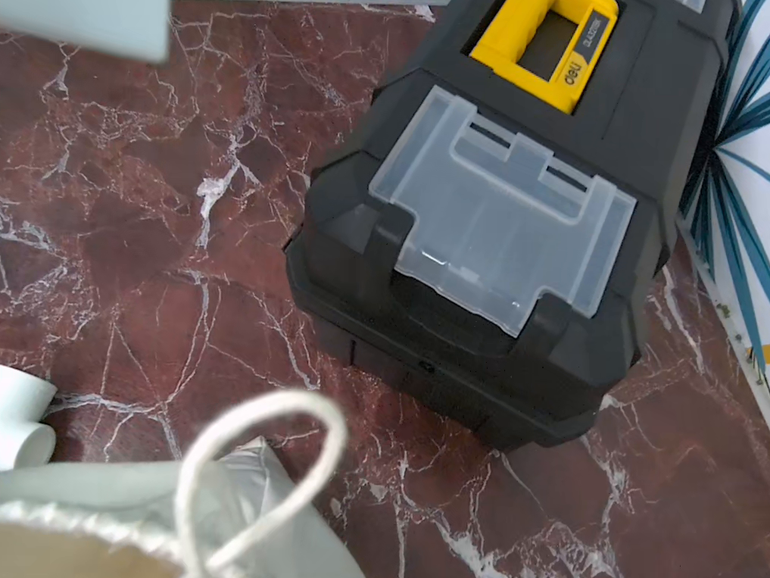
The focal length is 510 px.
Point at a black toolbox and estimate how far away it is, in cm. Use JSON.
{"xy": [478, 248], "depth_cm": 25.5}
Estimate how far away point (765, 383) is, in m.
0.510
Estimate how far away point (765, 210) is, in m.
0.484
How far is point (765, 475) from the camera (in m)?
0.454
